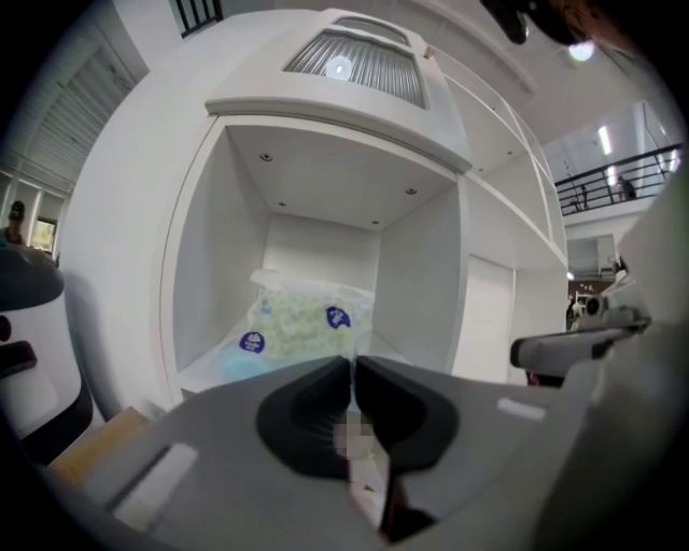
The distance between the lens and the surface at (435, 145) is 132 mm.
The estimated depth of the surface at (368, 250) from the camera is 379 mm.
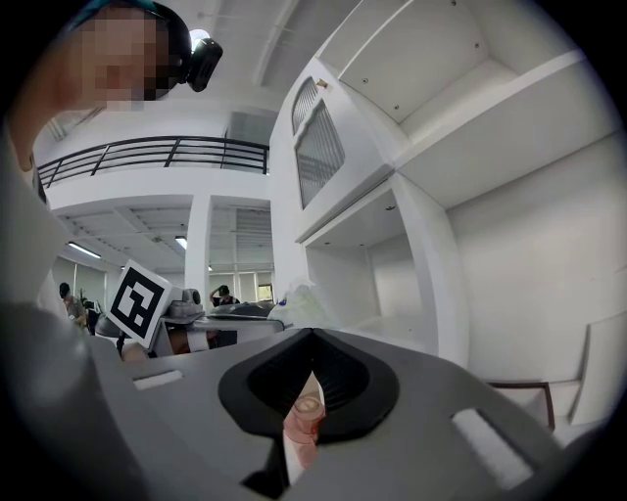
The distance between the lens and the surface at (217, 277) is 4360 mm.
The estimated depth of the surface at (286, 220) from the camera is 1257 mm.
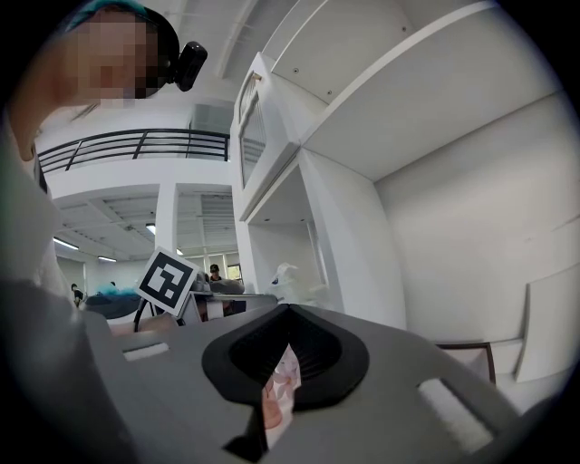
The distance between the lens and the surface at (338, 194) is 179 mm.
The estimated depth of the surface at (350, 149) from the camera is 184 mm.
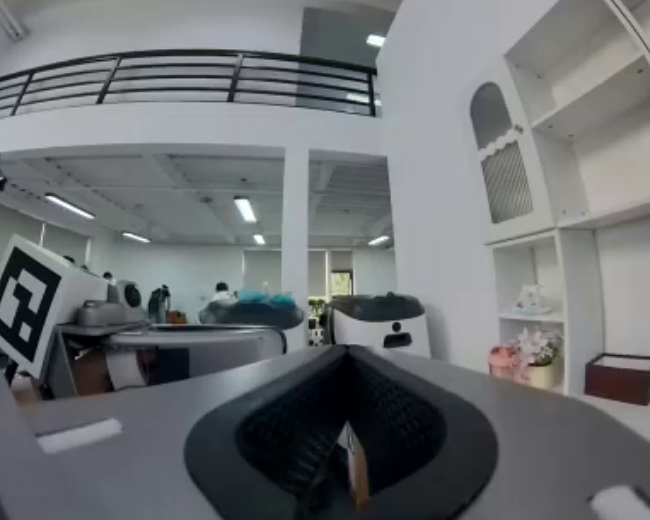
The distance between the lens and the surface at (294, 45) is 2709 mm.
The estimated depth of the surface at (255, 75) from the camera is 2433 mm.
